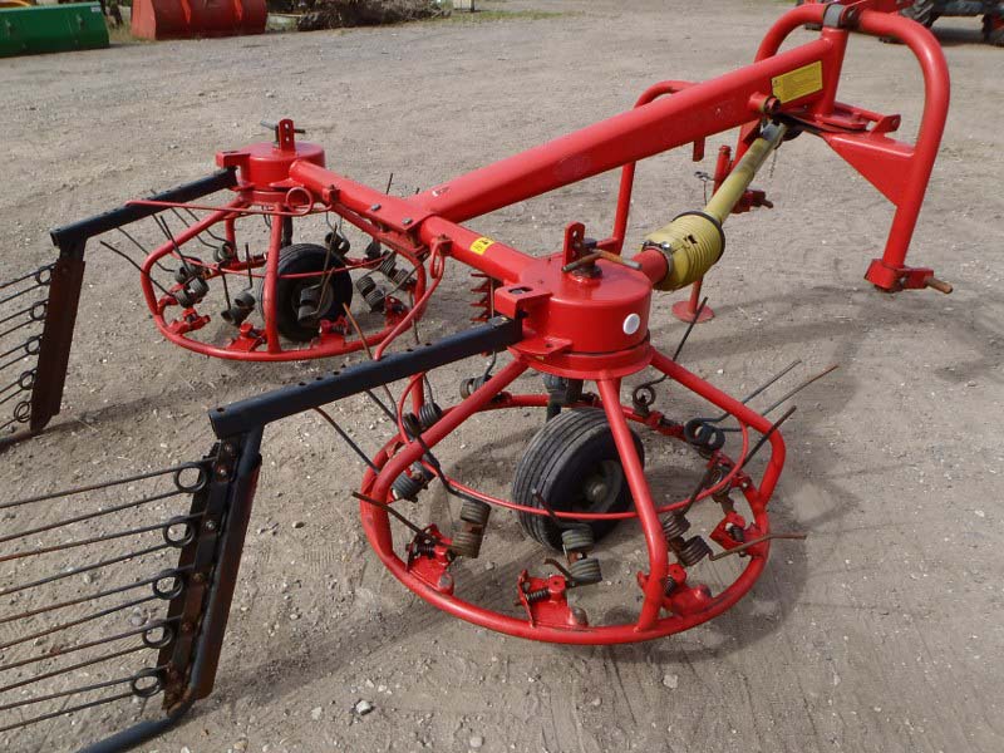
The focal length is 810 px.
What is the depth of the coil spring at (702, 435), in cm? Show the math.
Opposite edges: (689, 421), (720, 449)
True size ≈ 11.5 cm
Size in the image = sqrt((720 - 689)^2 + (449 - 421)^2) = 42 px
Distance from the camera = focal length * true size / size in the image = 810 * 11.5 / 42 = 221.8 cm
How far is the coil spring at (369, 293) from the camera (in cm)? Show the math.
Opposite edges: (361, 276), (384, 311)
True size ≈ 15.3 cm
Size in the image = sqrt((384 - 361)^2 + (311 - 276)^2) = 42 px
Distance from the camera = focal length * true size / size in the image = 810 * 15.3 / 42 = 295.1 cm
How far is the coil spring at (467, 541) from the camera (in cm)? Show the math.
Opposite edges: (451, 540), (483, 540)
True size ≈ 6.8 cm
Size in the image = 483 - 451 = 32 px
Distance from the camera = focal length * true size / size in the image = 810 * 6.8 / 32 = 172.1 cm
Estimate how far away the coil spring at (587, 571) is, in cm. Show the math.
Opposite edges: (568, 570), (601, 570)
True size ≈ 6.9 cm
Size in the image = 601 - 568 = 33 px
Distance from the camera = focal length * true size / size in the image = 810 * 6.9 / 33 = 169.4 cm
